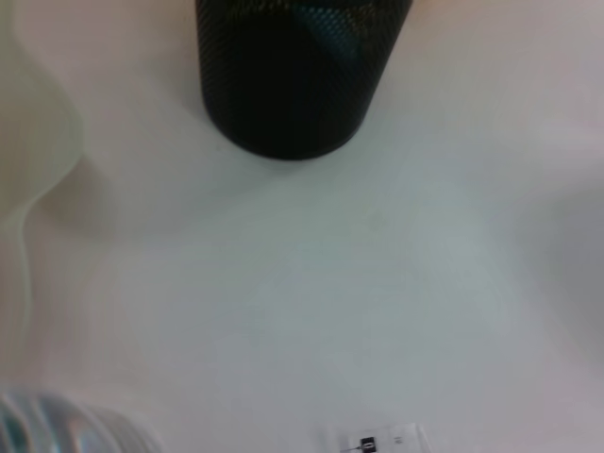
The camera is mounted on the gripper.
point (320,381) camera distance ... 22.4 centimetres
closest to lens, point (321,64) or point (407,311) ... point (321,64)
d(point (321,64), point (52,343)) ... 14.3 centimetres
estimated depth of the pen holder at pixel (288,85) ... 21.3 centimetres
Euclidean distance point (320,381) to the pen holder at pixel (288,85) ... 11.4 centimetres
